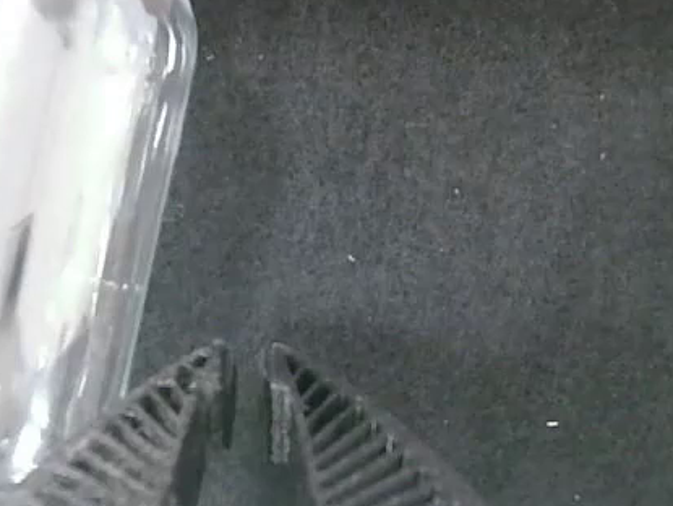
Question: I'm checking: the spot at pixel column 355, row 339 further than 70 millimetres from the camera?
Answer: Yes.

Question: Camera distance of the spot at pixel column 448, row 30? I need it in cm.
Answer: Maybe 16.2 centimetres.

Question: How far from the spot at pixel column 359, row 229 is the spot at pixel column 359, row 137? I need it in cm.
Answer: Around 2.0 centimetres, point to point.

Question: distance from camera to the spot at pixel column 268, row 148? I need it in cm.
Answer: About 15.9 centimetres from the camera.

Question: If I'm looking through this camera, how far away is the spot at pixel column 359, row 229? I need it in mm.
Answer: Estimated at 158 millimetres.

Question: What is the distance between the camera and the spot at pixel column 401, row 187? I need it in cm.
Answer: The camera is 15.9 centimetres from the spot at pixel column 401, row 187.

